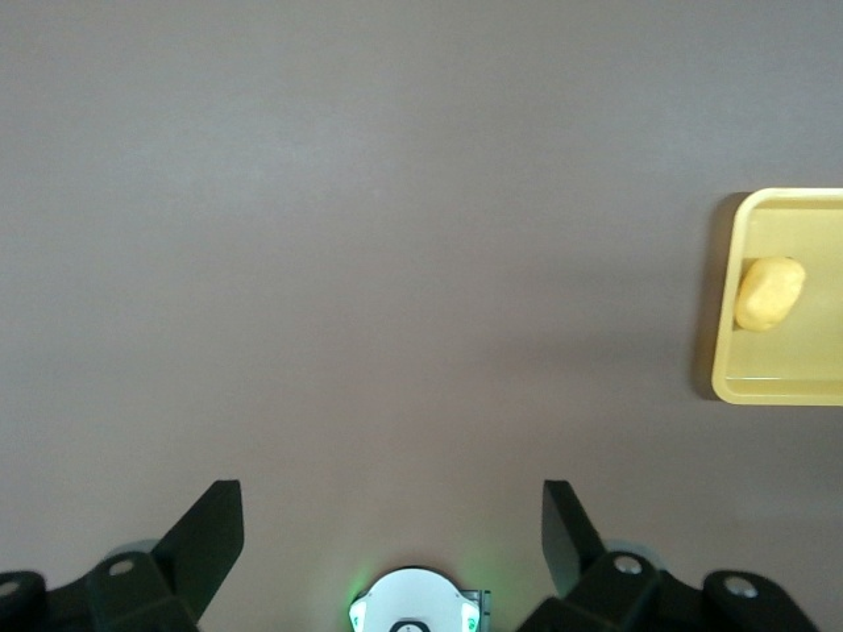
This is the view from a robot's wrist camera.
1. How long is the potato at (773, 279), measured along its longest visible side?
0.091 meters
